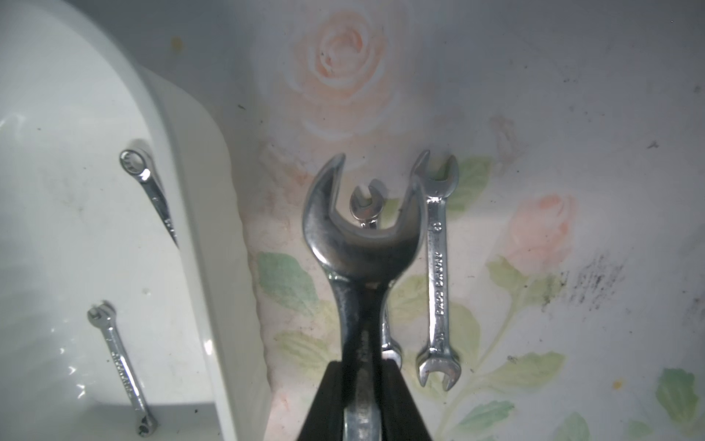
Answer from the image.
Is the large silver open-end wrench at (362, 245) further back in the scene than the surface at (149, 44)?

No.

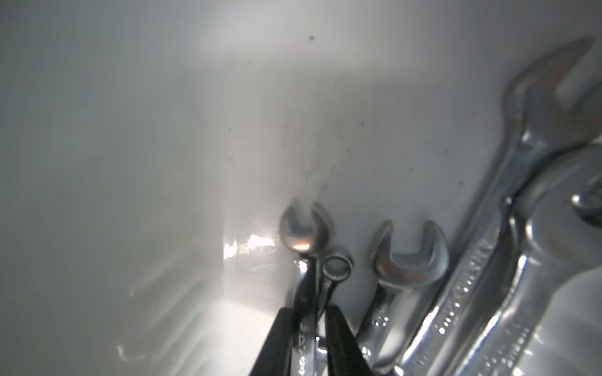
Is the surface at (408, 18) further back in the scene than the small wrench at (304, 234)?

No.

